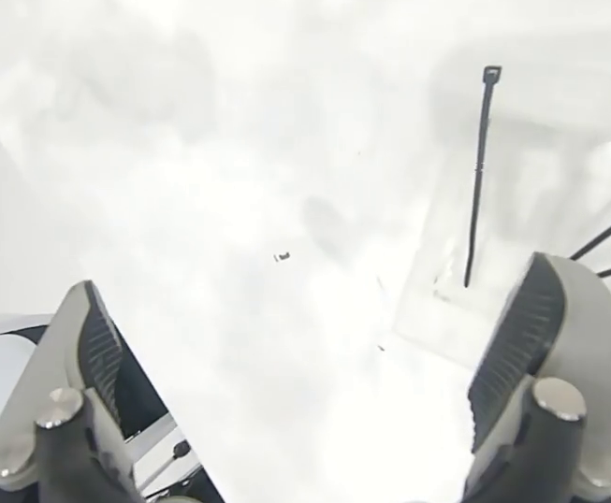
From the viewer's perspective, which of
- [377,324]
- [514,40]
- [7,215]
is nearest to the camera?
[514,40]

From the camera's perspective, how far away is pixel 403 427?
23.3 centimetres

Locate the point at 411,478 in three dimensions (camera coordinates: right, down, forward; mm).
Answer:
(61, 131, 239)

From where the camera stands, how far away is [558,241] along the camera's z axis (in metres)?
0.17

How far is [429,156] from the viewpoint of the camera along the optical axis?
0.614ft

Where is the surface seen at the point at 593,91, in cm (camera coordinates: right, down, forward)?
(10.2, -5.7, 15.0)

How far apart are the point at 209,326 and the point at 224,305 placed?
0.03m

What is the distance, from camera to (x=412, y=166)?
192mm

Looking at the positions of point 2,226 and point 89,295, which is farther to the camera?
point 2,226

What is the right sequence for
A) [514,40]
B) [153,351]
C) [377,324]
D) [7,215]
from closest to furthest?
[514,40], [377,324], [153,351], [7,215]

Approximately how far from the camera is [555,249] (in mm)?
169

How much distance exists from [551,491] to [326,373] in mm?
197

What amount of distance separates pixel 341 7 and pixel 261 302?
170mm

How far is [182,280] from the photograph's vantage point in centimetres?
30.6

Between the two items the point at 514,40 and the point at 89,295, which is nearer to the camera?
the point at 89,295

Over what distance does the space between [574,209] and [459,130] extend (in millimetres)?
54

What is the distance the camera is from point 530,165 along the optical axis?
0.546 ft

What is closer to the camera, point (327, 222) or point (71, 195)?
point (327, 222)

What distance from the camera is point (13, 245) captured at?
7.035 feet

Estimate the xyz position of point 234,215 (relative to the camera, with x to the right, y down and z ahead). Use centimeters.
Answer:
(-4.5, -2.2, 26.1)

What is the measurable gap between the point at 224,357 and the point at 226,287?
0.06 metres

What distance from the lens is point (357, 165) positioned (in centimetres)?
20.7

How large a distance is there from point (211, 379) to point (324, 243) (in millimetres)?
159
